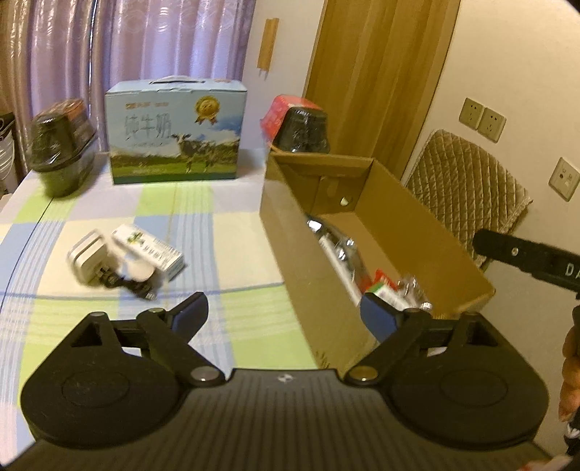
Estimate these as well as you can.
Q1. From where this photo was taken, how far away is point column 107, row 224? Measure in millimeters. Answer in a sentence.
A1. The range from the camera to point column 107, row 224 is 399 mm.

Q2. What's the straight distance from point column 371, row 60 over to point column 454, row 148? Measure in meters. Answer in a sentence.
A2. A string stretched from point column 371, row 60 to point column 454, row 148 would measure 0.375 m.

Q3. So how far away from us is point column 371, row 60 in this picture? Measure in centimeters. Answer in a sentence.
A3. The range from the camera to point column 371, row 60 is 64.1 cm.

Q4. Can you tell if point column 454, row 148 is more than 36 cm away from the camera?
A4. Yes

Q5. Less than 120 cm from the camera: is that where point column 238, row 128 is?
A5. Yes

